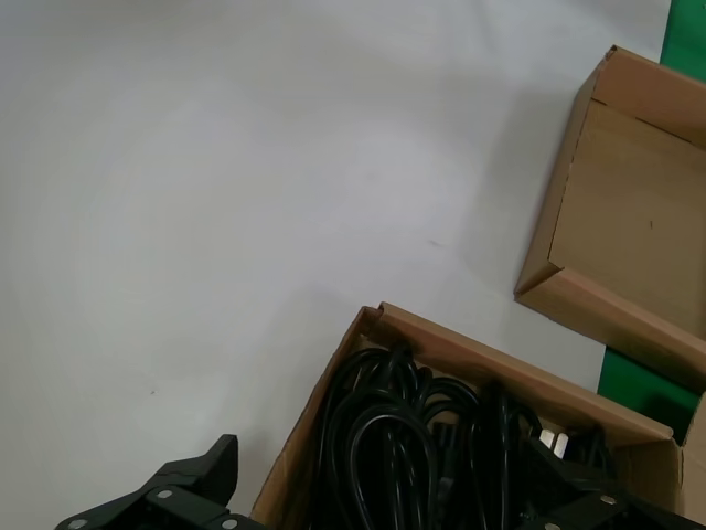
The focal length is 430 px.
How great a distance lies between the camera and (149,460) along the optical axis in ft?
0.801

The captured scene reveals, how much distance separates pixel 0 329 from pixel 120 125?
168mm

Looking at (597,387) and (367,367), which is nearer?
(367,367)

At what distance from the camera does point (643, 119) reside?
0.405m

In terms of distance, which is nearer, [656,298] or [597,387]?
[597,387]

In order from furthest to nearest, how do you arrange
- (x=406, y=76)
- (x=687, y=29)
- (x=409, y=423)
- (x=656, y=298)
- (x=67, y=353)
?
(x=687, y=29) > (x=406, y=76) > (x=656, y=298) > (x=67, y=353) > (x=409, y=423)

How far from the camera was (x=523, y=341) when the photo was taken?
30.6cm

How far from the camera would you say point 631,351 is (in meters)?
0.304

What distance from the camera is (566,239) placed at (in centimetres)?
34.3

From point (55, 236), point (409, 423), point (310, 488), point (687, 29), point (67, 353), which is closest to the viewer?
point (409, 423)

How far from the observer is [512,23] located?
1.470ft

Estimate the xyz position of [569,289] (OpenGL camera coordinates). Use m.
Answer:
(0.138, -0.014, -0.277)

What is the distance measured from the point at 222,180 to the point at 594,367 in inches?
11.92

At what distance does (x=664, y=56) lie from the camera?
1.515 feet

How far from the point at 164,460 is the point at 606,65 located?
45.1 centimetres

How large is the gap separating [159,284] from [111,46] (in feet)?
0.739

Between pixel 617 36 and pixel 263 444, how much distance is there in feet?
1.750

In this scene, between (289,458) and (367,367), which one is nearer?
(289,458)

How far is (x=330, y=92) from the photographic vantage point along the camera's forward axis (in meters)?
0.375

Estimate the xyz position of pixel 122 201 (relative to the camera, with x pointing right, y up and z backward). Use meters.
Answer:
(-0.166, 0.047, -0.306)

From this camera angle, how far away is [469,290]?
1.034 ft

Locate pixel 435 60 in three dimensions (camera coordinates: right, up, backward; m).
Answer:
(0.076, 0.197, -0.409)

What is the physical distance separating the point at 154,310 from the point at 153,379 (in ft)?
0.144
